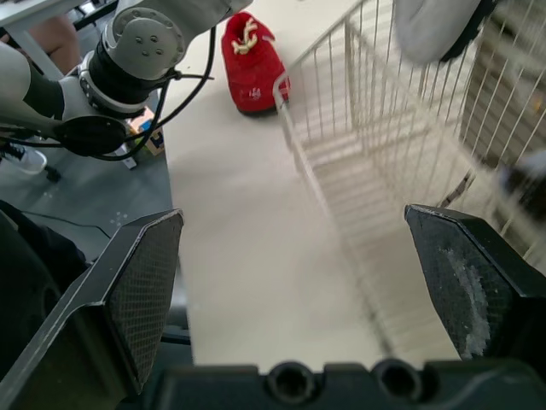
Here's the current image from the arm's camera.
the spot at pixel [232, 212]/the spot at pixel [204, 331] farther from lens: The spot at pixel [232, 212].
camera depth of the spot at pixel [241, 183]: 367 mm.
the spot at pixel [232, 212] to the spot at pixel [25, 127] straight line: 210 mm.
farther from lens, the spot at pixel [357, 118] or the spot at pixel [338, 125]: The spot at pixel [338, 125].
